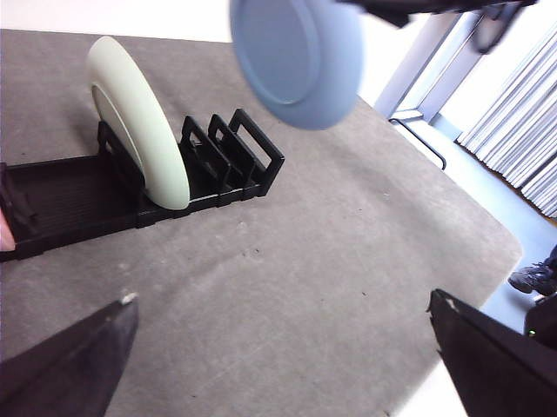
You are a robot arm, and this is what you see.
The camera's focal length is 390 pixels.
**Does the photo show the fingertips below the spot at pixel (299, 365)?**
no

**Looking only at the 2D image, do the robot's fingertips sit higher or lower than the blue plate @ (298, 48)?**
lower

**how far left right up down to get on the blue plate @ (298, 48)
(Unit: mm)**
11 mm right, 81 mm up

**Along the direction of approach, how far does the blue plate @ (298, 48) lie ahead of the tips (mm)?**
263 mm

